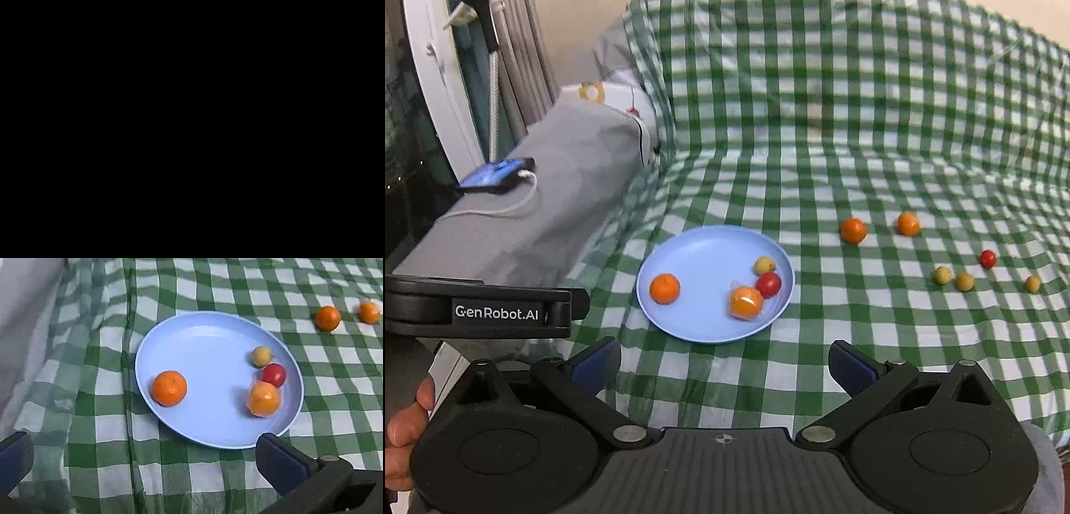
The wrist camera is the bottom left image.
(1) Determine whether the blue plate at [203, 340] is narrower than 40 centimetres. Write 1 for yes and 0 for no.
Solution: 1
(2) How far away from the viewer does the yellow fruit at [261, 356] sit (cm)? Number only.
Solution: 39.9
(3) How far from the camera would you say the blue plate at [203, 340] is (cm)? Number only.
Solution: 42.8
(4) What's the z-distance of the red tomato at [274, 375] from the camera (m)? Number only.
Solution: 0.376
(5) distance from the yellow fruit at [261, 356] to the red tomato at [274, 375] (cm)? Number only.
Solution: 3.2
